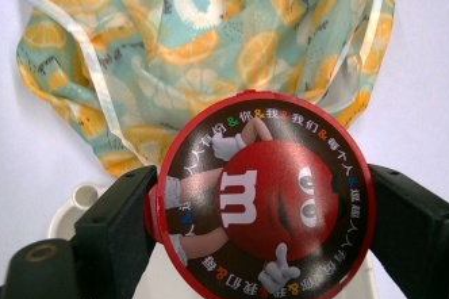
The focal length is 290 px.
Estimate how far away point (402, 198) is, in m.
0.075
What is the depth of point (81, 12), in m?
0.172
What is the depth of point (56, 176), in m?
0.203
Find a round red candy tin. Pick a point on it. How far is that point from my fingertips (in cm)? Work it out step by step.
Where the fingertips would meet: pixel (256, 184), depth ≈ 11.2 cm
Round red candy tin: pixel (265, 203), depth ≈ 8.0 cm
Ahead = object depth − fingertip depth = 8.0 − 11.2 = -3.2 cm
Right of the fingertips ≈ 0.0 cm
Down from the fingertips ≈ 0.3 cm
Distance = √(ahead² + right² + down²) = √((-3.2)² + 0.0² + 0.3²) = 3.2 cm
